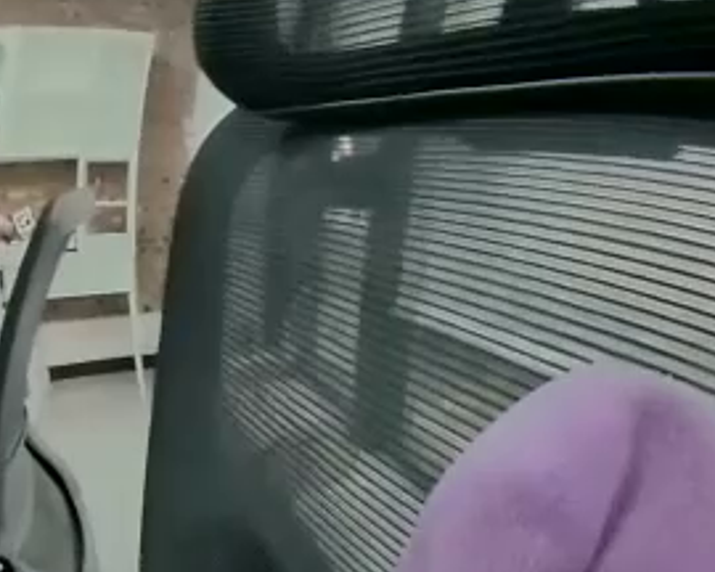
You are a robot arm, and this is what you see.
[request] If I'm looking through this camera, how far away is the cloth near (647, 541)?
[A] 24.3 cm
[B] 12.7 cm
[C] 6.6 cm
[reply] [C]
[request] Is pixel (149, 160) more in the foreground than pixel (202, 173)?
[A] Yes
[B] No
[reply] [B]
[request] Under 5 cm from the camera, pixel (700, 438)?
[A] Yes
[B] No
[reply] [B]
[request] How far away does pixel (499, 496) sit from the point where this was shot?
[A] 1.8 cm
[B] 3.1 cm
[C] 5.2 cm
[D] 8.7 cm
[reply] [D]
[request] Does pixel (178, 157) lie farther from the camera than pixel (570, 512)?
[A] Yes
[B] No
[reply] [A]
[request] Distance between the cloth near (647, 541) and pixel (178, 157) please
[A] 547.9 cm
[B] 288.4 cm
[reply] [B]
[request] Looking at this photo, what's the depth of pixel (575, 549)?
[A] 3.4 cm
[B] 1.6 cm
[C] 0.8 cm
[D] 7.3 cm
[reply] [D]
